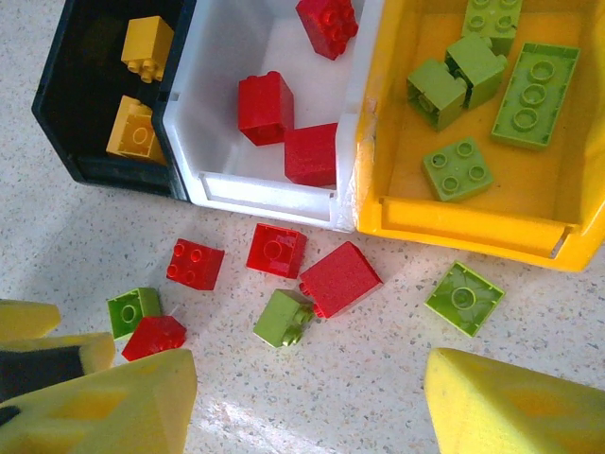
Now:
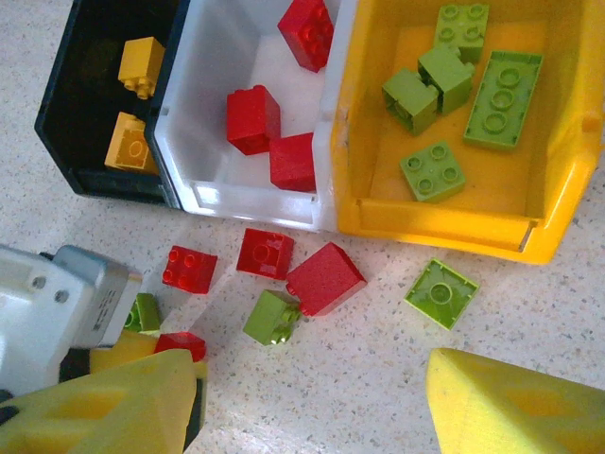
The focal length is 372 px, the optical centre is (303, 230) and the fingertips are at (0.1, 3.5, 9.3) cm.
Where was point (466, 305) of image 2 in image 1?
[491, 312]
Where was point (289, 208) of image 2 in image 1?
[304, 204]
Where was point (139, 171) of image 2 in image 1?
[143, 159]
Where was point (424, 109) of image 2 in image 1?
[452, 102]
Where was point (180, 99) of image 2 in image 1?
[190, 84]
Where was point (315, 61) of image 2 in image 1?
[333, 48]
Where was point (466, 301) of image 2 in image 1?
[490, 307]
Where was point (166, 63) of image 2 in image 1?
[177, 45]
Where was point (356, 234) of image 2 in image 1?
[376, 233]
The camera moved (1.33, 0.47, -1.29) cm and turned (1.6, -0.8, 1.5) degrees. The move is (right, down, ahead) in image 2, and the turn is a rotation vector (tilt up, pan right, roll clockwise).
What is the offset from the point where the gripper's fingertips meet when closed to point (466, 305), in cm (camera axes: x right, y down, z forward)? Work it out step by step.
Match in image 1: (491, 312)
Lens distortion: small
Corrected for the turn = (491, 312) rotated by (-1.6, 0.8, -1.5) degrees = (501, 318)
Shift in x = 501 − 466 = 35 px
Pixels from centre = 501 − 303 = 198 px
Depth = (focal length × move right − pixels from centre × move ahead) / shift = (372 × 1.33 − 198 × (-1.29)) / 35 = (494.76 − (-255.42)) / 35 = 750.18 / 35 = 21.4 cm
Right of the camera = (x − centre x) × depth / focal length = (466 − 303) × 21.4 / 372 = 9.4 cm
Down from the camera = (y − centre y) × depth / focal length = (305 − 230) × 21.4 / 372 = 4.3 cm
Offset = (right, down, depth) − fingertips = (9.4, 4.3, 21.4) − (0.1, 3.5, 9.3) = (9.3, 0.8, 12.1) cm
Would the fingertips close on that exact spot? no
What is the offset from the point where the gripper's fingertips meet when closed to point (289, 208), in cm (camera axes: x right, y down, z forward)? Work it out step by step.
Match in image 1: (304, 204)
Lens distortion: small
Corrected for the turn = (304, 204) rotated by (-1.6, 0.8, -1.5) degrees = (309, 214)
Shift in x = 309 − 289 = 20 px
Pixels from centre = 309 − 303 = 6 px
Depth = (focal length × move right − pixels from centre × move ahead) / shift = (372 × 1.33 − 6 × (-1.29)) / 20 = (494.76 − (-7.74)) / 20 = 502.5 / 20 = 25.1 cm
Right of the camera = (x − centre x) × depth / focal length = (289 − 303) × 25.1 / 372 = -0.9 cm
Down from the camera = (y − centre y) × depth / focal length = (208 − 230) × 25.1 / 372 = -1.5 cm
Offset = (right, down, depth) − fingertips = (-0.9, -1.5, 25.1) − (0.1, 3.5, 9.3) = (-1.0, -5.0, 15.8) cm
Would the fingertips close on that exact spot? no
